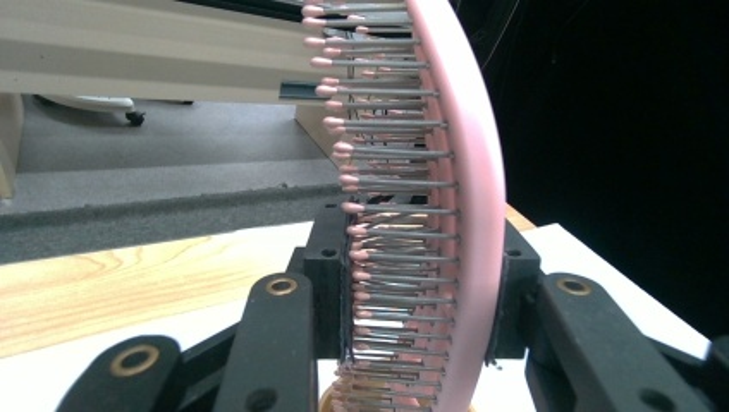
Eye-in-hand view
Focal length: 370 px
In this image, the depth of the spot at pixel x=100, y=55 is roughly 100.7 cm.
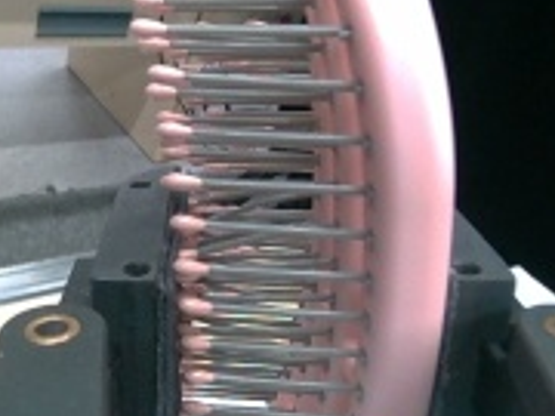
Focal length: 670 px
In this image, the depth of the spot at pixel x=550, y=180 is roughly 132.3 cm.
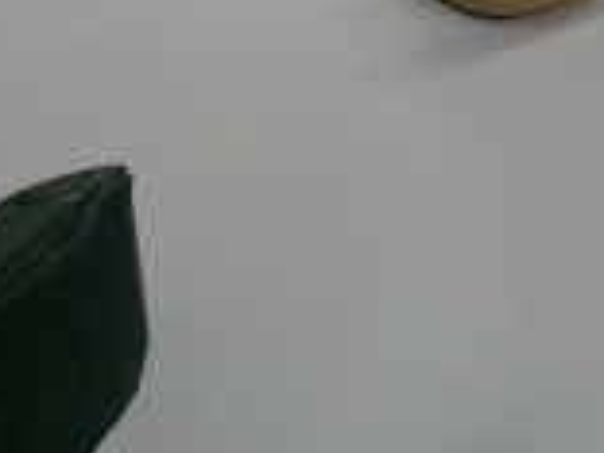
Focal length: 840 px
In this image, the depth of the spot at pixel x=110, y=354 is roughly 8.7 cm.
